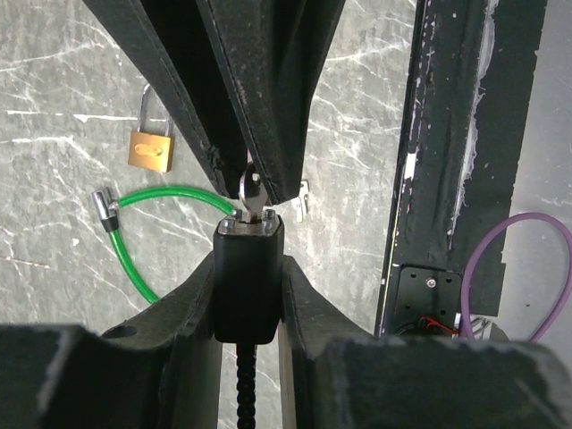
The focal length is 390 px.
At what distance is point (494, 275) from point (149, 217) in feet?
1.442

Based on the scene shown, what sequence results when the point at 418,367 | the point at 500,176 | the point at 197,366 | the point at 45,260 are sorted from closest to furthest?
the point at 418,367 → the point at 197,366 → the point at 500,176 → the point at 45,260

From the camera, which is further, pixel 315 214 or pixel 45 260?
pixel 45 260

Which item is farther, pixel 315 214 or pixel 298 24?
pixel 315 214

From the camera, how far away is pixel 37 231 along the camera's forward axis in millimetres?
560

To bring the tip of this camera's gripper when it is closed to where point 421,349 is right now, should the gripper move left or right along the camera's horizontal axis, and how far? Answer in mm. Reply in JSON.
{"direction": "right", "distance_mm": 24}

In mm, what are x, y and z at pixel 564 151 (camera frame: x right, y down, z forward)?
(298, -67, 421)

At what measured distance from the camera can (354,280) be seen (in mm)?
487

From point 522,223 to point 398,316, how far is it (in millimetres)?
175

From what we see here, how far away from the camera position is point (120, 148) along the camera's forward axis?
515 millimetres

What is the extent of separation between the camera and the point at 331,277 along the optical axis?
1.614 ft

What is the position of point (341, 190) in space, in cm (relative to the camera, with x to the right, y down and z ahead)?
(6.7, -2.9, 47.2)

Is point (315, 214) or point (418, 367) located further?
point (315, 214)

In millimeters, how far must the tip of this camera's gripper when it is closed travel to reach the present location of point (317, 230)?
340

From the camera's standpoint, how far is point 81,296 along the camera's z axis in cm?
56.4

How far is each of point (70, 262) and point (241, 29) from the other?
1.923 feet

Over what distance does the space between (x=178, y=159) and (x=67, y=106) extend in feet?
0.585

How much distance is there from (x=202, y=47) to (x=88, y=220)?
0.526 meters

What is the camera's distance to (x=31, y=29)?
1.674 ft

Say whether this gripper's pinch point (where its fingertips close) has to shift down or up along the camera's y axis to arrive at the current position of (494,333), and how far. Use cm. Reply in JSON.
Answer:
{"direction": "down", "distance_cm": 12.2}

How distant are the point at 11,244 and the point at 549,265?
2.396ft

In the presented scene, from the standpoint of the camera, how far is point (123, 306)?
0.553 m

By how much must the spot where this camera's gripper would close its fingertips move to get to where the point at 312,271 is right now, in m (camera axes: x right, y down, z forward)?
(0.045, 0.054, 0.346)

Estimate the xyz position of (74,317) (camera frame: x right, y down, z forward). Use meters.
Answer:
(-0.323, 0.157, 0.572)

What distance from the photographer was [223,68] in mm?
80

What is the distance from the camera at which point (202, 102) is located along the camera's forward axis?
9.1 centimetres

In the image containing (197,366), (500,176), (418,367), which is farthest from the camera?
(500,176)
